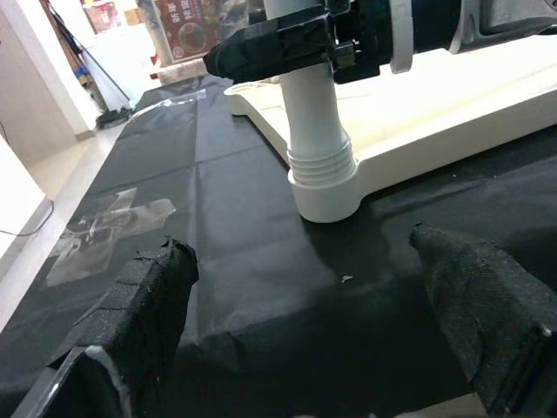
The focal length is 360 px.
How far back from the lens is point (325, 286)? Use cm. 22.4 cm.
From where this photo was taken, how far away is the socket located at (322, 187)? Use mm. 266 mm.
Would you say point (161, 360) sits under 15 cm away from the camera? Yes.
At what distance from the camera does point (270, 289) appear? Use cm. 23.2 cm.
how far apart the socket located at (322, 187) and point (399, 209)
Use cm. 6.1 cm.
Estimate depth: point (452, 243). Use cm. 8.3 cm.
